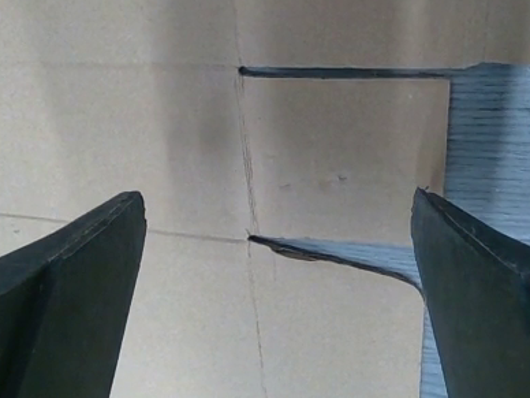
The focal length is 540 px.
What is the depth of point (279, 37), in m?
0.145
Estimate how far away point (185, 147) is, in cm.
16.9
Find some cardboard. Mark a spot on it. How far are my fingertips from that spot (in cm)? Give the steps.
Where the fingertips would meet: pixel (273, 200), depth ≈ 14.9 cm
Cardboard: pixel (340, 149), depth ≈ 15.5 cm
Ahead = object depth − fingertip depth = 15.5 − 14.9 = 0.6 cm
Right of the fingertips ≈ 1.9 cm
Down from the fingertips ≈ -1.4 cm
Total distance = √(ahead² + right² + down²) = √(0.6² + 1.9² + (-1.4)²) = 2.4 cm
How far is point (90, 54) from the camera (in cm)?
16.3
